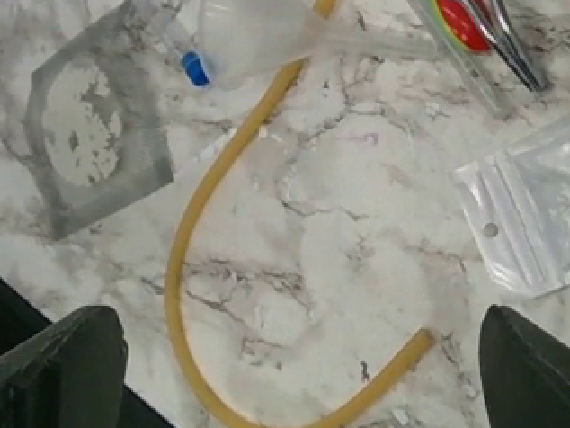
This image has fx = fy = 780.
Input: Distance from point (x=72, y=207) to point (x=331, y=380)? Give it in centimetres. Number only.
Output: 23.2
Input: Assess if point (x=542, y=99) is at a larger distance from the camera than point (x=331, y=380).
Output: No
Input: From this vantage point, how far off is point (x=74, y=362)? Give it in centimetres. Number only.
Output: 12.0
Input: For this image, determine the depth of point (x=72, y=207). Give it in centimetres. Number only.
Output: 51.5
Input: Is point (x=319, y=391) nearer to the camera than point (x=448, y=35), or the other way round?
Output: point (x=448, y=35)
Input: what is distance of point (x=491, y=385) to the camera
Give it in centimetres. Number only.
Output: 13.5
